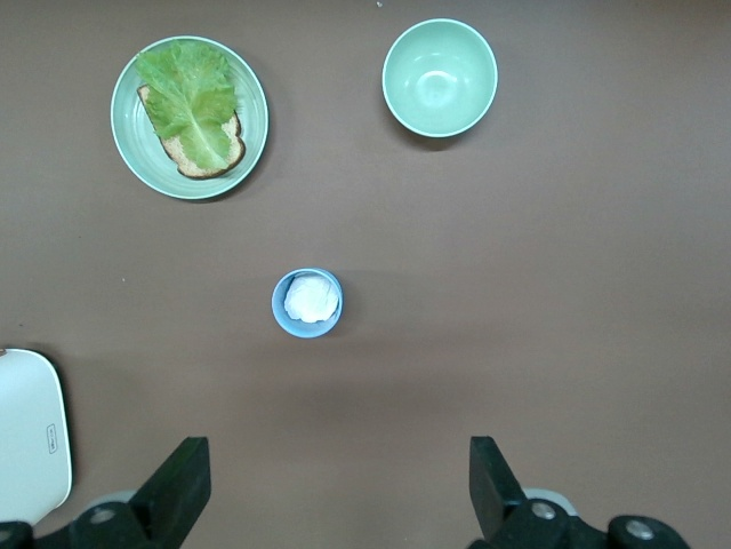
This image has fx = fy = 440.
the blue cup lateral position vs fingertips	75 mm left
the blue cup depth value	552 mm
